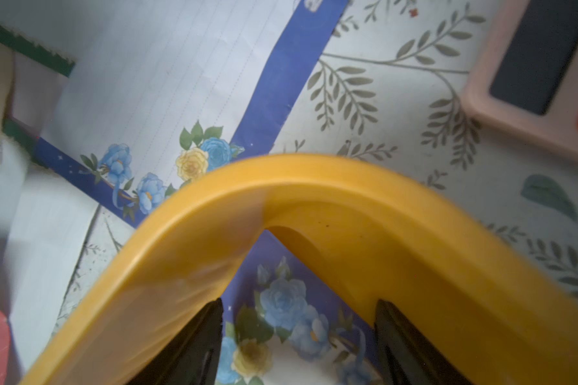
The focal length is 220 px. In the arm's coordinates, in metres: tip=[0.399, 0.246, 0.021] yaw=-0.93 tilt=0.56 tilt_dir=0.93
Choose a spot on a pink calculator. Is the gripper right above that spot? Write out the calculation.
Pink calculator: pixel (544, 85)
Where the gripper would land: (305, 308)
Error right in the picture ≈ 0.086 m
Error up in the picture ≈ 0.085 m
Picture right, in the arm's axes = (cos(yaw), sin(yaw)) = (cos(-0.93), sin(-0.93)) = (0.598, -0.802)
Picture up, in the arm's axes = (-sin(yaw), cos(yaw)) = (0.802, 0.598)
Move = error right × picture right + error up × picture up = 0.086 × (0.598, -0.802) + 0.085 × (0.802, 0.598) = (0.120, -0.018) m
New position = tip + move = (0.399, 0.246) + (0.120, -0.018) = (0.519, 0.228) m
Distance to move = √(0.120² + (-0.018)²) = 0.121 m
Lined up (within 0.02 m)? 0.121 ≥ 0.02, so no
